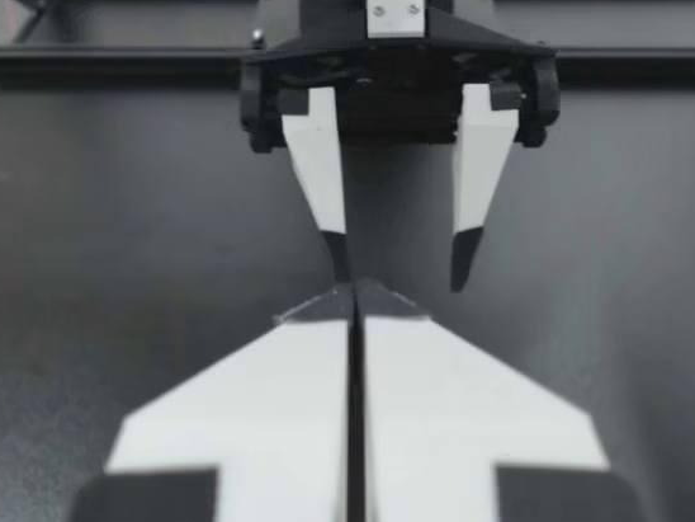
Depth to the spot at x=180, y=106, please. I need it in cm. Round it.
61 cm
The spot at x=562, y=174 is less than 29 cm from camera, true?
nope
I need to know which of the spot at x=694, y=489 and the spot at x=652, y=121 is farther from the camera.
the spot at x=652, y=121
Which is at a greater distance from the camera, the spot at x=212, y=254 or the spot at x=614, y=385?
the spot at x=212, y=254
Quick sanity check: the spot at x=195, y=320 more than 100 cm out from the camera?
nope
